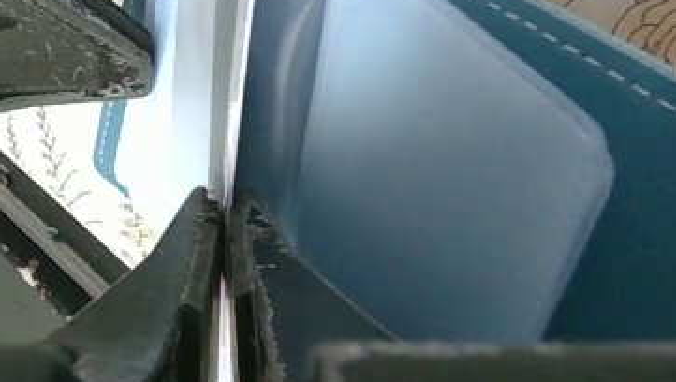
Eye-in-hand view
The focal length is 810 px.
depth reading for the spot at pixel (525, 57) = 5 inches.
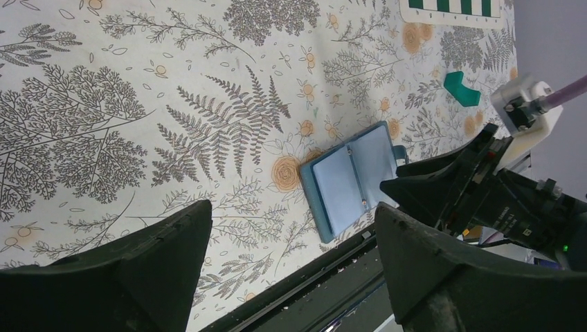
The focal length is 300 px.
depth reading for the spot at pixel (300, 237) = 14 inches.
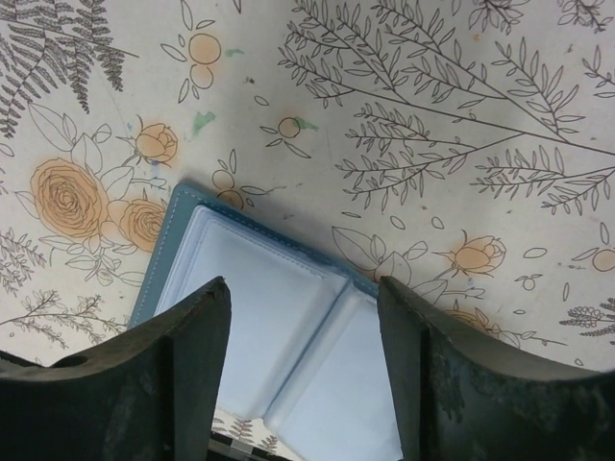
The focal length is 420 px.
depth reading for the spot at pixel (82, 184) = 7 inches.
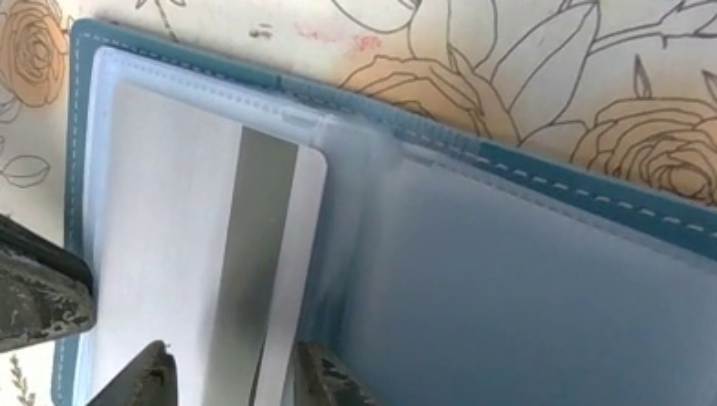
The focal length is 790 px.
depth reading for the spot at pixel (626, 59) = 5 inches.
